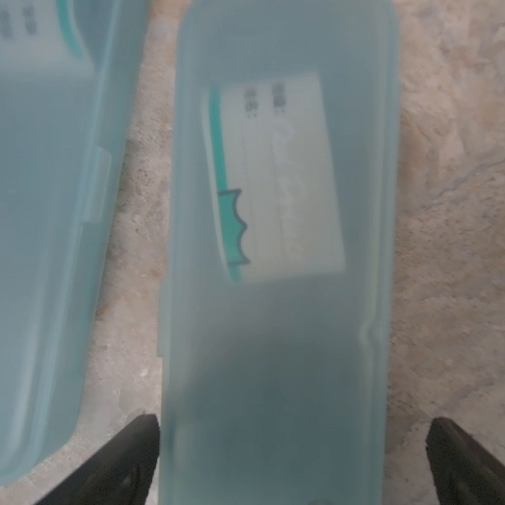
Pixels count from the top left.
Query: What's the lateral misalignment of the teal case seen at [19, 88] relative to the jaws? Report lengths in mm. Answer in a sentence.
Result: Centering the tool tip on the teal case seen at [19, 88] calls for a sideways translation of 101 millimeters to the left.
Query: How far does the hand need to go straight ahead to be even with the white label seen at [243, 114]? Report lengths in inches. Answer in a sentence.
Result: For the fingertips to be even with the white label seen at [243, 114], the arm must advance 2 inches.
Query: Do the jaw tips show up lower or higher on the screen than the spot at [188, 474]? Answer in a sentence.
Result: The jaw tips are higher in the 2D image.
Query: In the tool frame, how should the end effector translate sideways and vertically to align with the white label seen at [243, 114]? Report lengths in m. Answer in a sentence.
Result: To center the white label seen at [243, 114] on the tool axis, the gripper moves 0.02 meters to the left and 0.09 meters up.
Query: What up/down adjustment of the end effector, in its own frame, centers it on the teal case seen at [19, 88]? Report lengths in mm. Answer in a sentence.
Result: The up/down offset of the teal case seen at [19, 88] from the tool axis, in the gripper's own frame, is 95 millimeters up.
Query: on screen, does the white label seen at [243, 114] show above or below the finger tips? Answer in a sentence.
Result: In the photo, the white label seen at [243, 114] is above the finger tips.
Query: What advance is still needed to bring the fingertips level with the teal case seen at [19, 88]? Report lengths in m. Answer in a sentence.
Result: The approach depth from the fingertips to the teal case seen at [19, 88] is about 0.06 meters.
